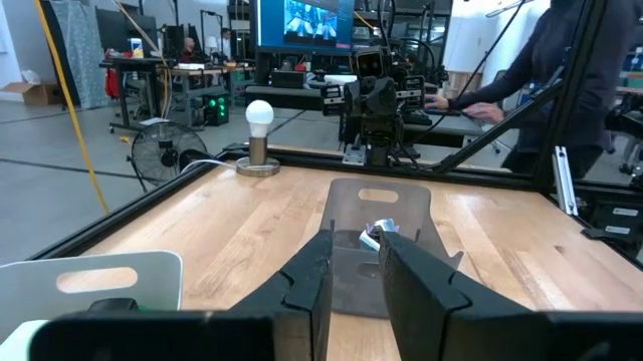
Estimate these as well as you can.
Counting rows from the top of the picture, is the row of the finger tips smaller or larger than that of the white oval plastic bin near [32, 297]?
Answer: The row number is smaller for the finger tips.
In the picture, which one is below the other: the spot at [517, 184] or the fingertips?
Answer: The fingertips appear below the spot at [517, 184] in the picture.
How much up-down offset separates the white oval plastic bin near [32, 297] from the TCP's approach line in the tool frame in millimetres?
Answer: Roughly 113 millimeters down.
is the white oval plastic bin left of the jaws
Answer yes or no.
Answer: yes
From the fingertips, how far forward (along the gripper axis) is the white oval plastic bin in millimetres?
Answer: Roughly 108 millimeters.
